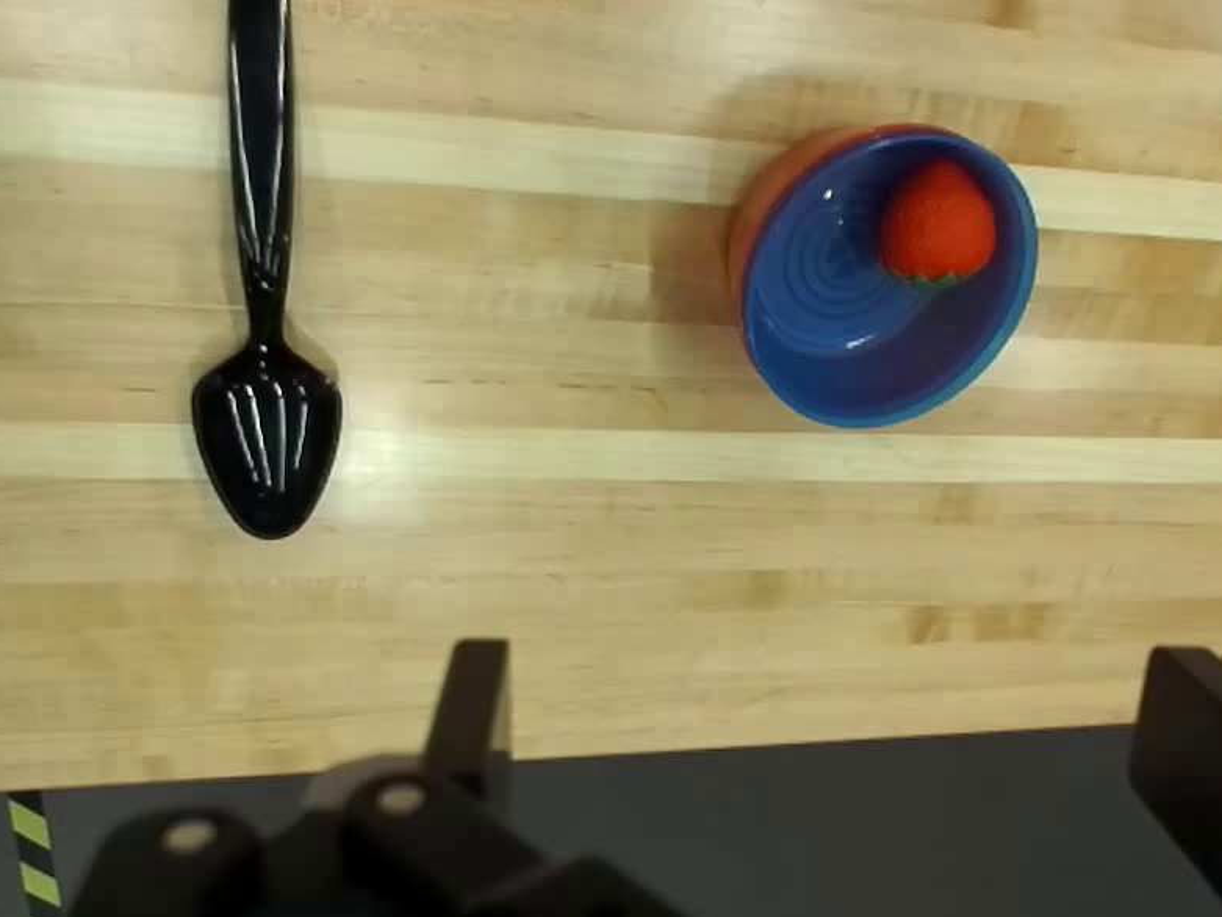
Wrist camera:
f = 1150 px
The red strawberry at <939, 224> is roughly 4.1cm across.
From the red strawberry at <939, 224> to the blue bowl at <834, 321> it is 6.9cm.
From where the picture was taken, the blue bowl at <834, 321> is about 49.2cm away.
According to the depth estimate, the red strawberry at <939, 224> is 43.4cm from the camera.
